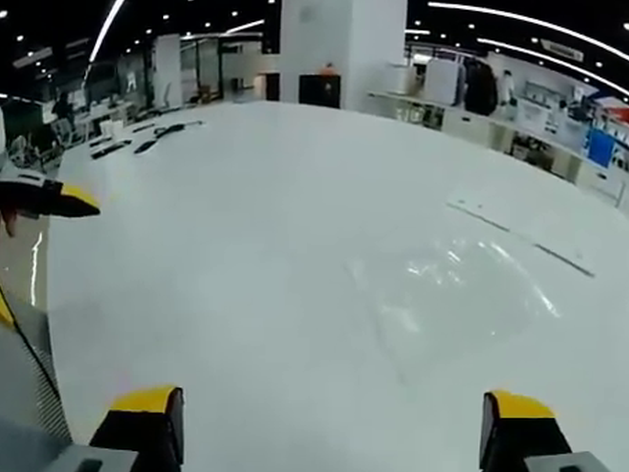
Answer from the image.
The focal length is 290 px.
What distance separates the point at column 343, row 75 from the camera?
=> 2.80 m
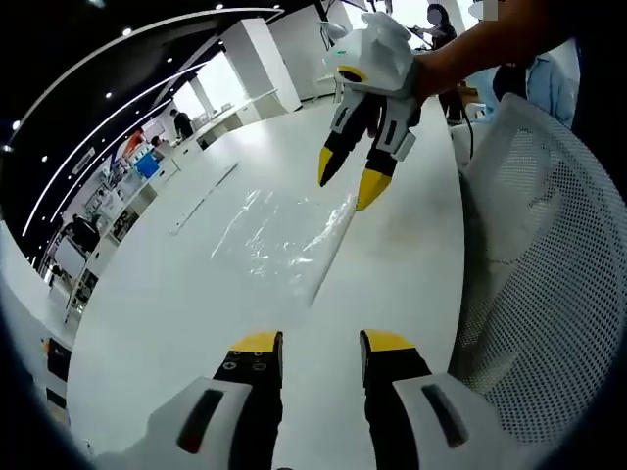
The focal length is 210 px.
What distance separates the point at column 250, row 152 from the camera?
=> 0.64 m
